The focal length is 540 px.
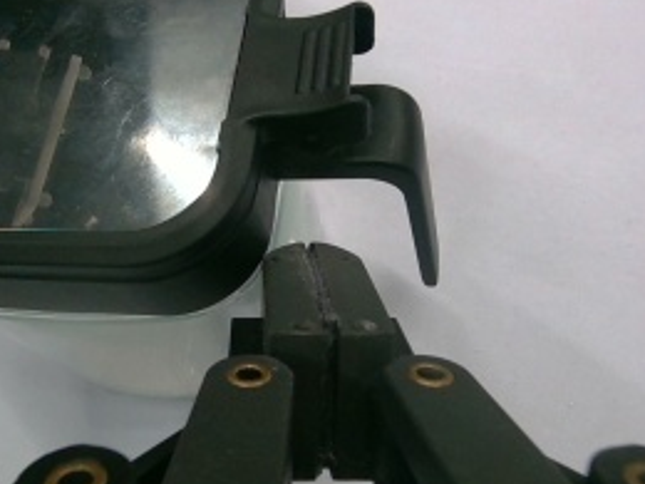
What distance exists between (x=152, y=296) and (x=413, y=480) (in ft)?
0.175

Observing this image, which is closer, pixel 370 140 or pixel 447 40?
pixel 370 140

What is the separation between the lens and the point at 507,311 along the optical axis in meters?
0.155

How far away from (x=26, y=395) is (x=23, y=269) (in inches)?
3.70

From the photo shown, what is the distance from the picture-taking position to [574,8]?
0.210m

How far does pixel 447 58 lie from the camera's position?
207 mm

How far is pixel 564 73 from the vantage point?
0.195 m

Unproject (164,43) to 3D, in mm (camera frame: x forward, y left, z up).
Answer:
(108, 32, 40)

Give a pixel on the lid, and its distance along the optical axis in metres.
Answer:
(73, 115), 0.102 metres

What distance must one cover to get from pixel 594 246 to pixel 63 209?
0.464 ft

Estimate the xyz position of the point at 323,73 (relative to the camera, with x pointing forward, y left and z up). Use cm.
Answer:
(8.3, 0.0, 2.5)

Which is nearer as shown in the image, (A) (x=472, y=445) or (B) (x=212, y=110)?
(A) (x=472, y=445)

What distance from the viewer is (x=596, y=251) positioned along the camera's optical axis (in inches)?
6.33

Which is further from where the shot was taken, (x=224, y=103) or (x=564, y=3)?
(x=564, y=3)

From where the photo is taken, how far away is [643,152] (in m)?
0.175

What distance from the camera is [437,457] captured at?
0.055 m

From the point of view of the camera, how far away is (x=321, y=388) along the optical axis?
73 mm

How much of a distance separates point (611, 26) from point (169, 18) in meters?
0.164
